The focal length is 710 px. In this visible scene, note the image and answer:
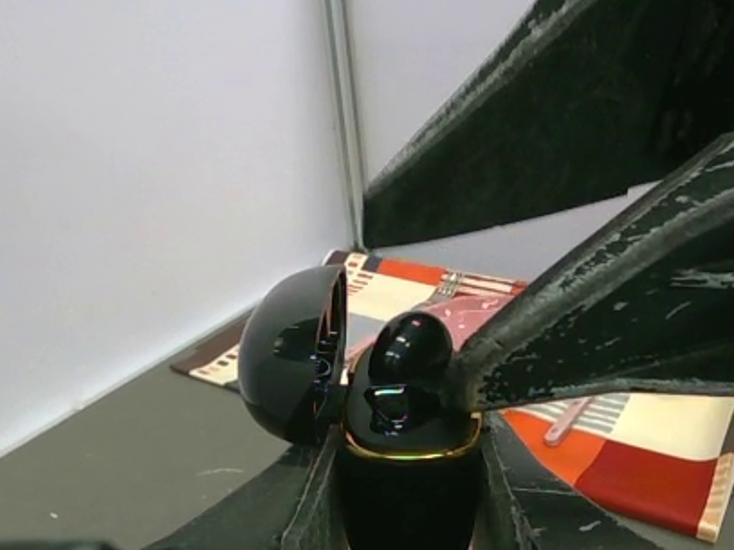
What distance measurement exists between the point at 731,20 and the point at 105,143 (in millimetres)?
705

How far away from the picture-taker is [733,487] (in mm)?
511

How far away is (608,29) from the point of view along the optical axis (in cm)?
12.2

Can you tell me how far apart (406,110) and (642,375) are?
2.899 feet

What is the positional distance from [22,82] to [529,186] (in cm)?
65.0

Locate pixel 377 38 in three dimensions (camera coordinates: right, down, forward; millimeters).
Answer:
(16, -307, 947)

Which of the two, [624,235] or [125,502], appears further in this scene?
[125,502]

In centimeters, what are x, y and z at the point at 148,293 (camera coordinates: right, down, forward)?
(-24.6, 2.2, 81.3)

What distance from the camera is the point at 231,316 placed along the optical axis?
2.983 ft

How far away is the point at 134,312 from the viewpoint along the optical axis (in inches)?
31.55

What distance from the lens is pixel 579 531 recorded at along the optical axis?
3.16 inches

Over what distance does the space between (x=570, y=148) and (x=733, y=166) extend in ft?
0.15

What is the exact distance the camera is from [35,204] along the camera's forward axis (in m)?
0.69

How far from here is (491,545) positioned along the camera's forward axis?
9.5cm

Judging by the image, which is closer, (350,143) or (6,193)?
(6,193)

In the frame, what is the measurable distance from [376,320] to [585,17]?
28.14 inches

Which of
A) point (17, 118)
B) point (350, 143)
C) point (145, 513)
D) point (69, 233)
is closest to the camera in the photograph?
point (145, 513)

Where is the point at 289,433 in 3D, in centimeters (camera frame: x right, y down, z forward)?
(-1.2, 2.5, 10.8)

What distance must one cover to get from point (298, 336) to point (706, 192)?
2.41 inches

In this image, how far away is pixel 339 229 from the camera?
1.06 metres

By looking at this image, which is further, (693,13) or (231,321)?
(231,321)

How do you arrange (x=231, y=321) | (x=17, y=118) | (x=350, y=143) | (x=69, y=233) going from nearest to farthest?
(x=17, y=118), (x=69, y=233), (x=231, y=321), (x=350, y=143)

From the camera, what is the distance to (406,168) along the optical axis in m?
0.13
